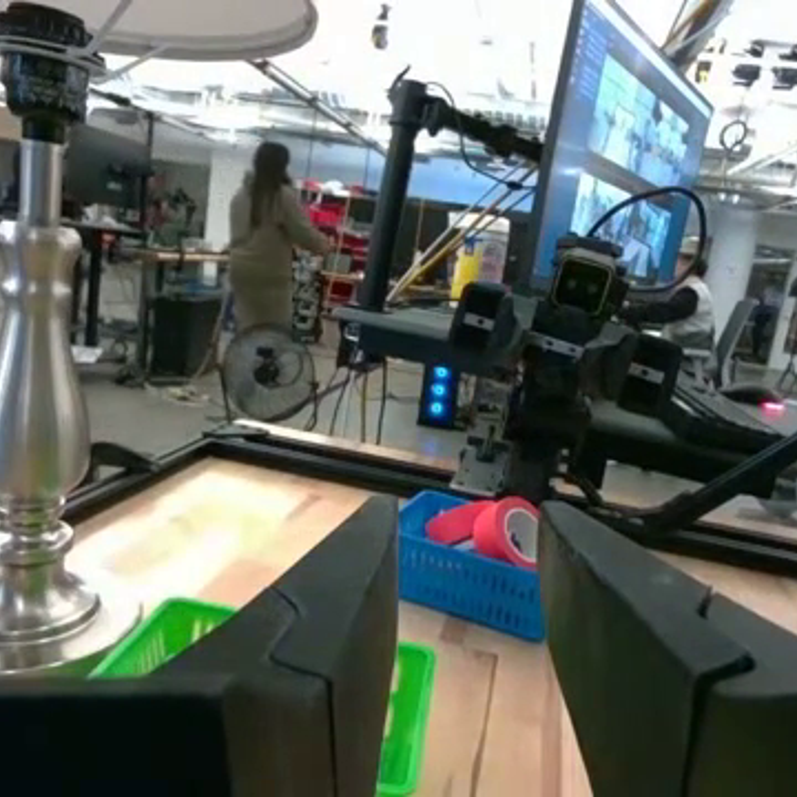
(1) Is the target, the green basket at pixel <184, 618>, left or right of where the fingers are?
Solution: left
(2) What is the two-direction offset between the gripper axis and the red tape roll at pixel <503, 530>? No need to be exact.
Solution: right 0.06 metres; down 0.21 metres
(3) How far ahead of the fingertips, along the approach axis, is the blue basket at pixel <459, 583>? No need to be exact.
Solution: 0.34 metres
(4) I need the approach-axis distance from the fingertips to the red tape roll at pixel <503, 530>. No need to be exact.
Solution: 0.36 metres
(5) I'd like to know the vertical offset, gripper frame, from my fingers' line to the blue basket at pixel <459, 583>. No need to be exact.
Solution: down 0.24 metres
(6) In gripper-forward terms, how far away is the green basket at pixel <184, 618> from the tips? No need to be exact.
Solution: 0.22 metres
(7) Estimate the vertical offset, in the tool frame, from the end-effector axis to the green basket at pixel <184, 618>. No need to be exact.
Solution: down 0.18 metres
